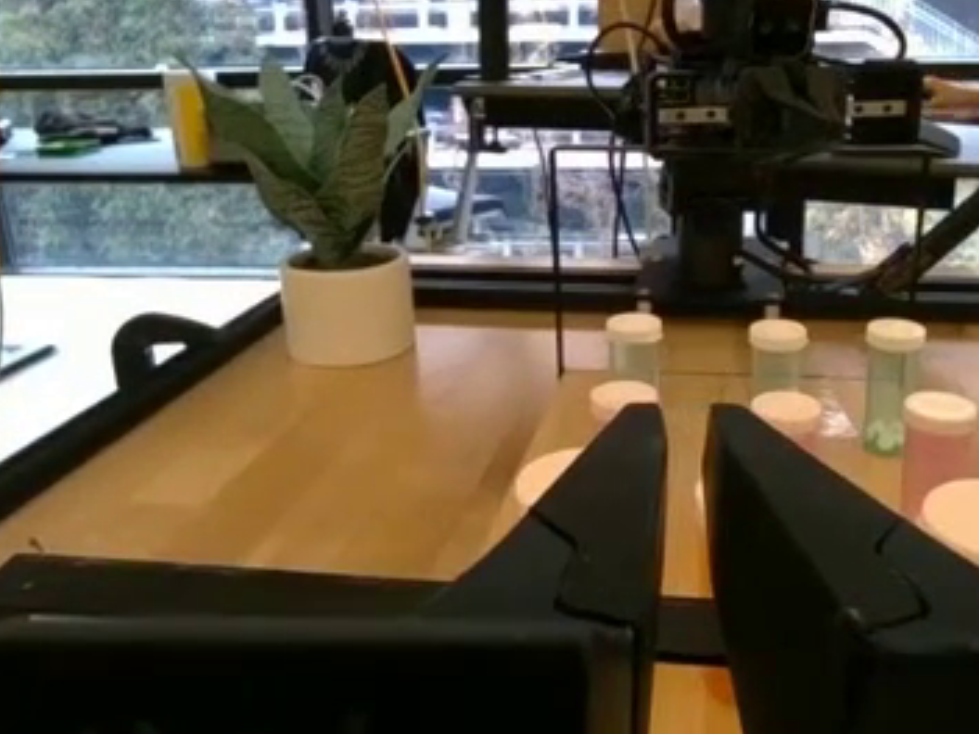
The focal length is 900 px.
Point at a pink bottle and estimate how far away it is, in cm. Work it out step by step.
Pixel: (941, 415)
Opposite edges: (905, 455), (972, 457)
Span in pixels = sqrt((972 - 905)^2 + (457 - 455)^2) = 67 px
True span ≈ 2.5 cm
Depth = focal length * true span / span in pixels = 900 * 2.5 / 67 = 33.6 cm
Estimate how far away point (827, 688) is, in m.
0.065
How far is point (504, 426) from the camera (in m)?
0.573
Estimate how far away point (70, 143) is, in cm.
239.8
